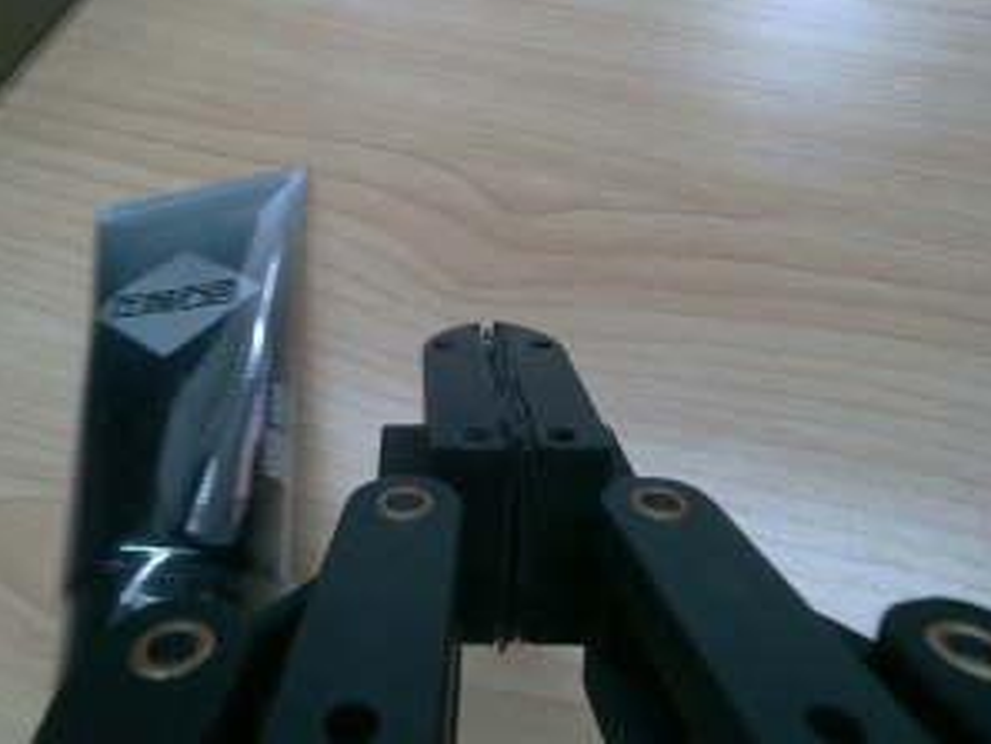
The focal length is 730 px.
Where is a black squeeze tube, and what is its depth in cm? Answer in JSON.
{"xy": [188, 402], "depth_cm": 15.3}
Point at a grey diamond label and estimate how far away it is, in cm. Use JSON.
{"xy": [165, 308], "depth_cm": 17.0}
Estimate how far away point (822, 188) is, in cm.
18.2
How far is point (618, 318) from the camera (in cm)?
17.2
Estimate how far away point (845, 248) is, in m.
0.172
